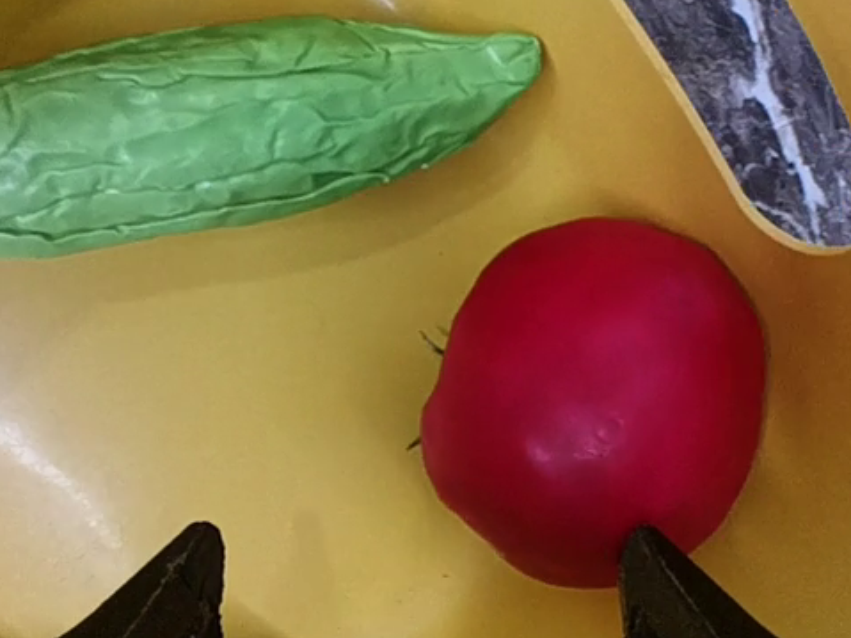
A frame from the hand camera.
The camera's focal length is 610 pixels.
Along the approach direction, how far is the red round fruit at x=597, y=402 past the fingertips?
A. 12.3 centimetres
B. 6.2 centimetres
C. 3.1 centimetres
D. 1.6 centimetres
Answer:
D. 1.6 centimetres
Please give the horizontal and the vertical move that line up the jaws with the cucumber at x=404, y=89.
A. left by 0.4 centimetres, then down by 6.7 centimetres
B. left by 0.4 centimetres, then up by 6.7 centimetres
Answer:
B. left by 0.4 centimetres, then up by 6.7 centimetres
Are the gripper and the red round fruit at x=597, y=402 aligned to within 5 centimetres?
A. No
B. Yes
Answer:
B. Yes
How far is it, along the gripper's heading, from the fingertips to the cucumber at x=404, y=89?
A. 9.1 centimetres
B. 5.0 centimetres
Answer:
B. 5.0 centimetres
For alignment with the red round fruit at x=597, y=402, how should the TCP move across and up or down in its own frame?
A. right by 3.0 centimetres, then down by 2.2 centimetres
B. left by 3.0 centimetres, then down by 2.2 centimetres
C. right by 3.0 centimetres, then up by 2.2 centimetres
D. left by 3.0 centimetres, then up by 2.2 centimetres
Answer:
C. right by 3.0 centimetres, then up by 2.2 centimetres
